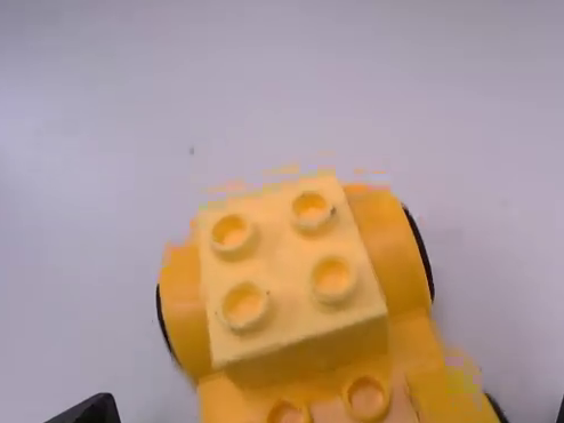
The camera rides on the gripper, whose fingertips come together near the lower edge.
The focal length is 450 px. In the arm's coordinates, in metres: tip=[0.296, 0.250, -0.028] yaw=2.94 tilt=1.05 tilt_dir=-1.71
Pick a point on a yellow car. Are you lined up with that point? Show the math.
Yellow car: pixel (399, 328)
Where the gripper would land, going straight down: (340, 416)
Offset right in the picture ≈ 0.013 m
Offset up in the picture ≈ 0.014 m
Picture right, in the arm's axes = (cos(yaw), sin(yaw)) = (cos(2.94), sin(2.94)) = (-0.980, 0.200)
Picture up, in the arm's axes = (-sin(yaw), cos(yaw)) = (-0.200, -0.980)
Move = offset right * picture right + offset up * picture up = 0.013 * (-0.980, 0.200) + 0.014 * (-0.200, -0.980) = (-0.016, -0.011) m
Target = tip + move = (0.296, 0.250) + (-0.016, -0.011) = (0.280, 0.239) m
Length of the move = sqrt((-0.016)^2 + (-0.011)^2) = 0.019 m
Lined up (within 0.02 m)? 0.019 < 0.02, so yes
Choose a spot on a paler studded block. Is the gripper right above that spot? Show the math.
Paler studded block: pixel (284, 270)
Where the gripper would land, going straight down: (340, 416)
Offset right in the picture ≈ -0.007 m
Offset up in the picture ≈ 0.019 m
Picture right, in the arm's axes = (cos(yaw), sin(yaw)) = (cos(2.94), sin(2.94)) = (-0.980, 0.200)
Picture up, in the arm's axes = (-sin(yaw), cos(yaw)) = (-0.200, -0.980)
Move = offset right * picture right + offset up * picture up = -0.007 * (-0.980, 0.200) + 0.019 * (-0.200, -0.980) = (0.003, -0.020) m
Target = tip + move = (0.296, 0.250) + (0.003, -0.020) = (0.299, 0.230) m
Length of the move = sqrt(0.003^2 + (-0.020)^2) = 0.02022 m
Lined up (within 0.02 m)? 0.02022 >= 0.02, so no
